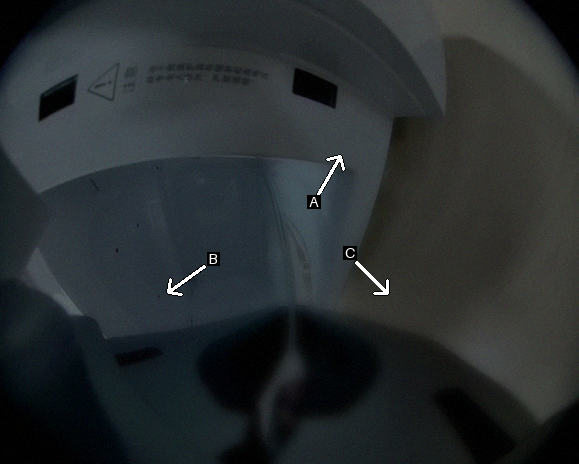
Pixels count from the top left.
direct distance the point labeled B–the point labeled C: 0.353 m
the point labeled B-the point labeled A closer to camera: The point labeled A
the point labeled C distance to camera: 0.115 m
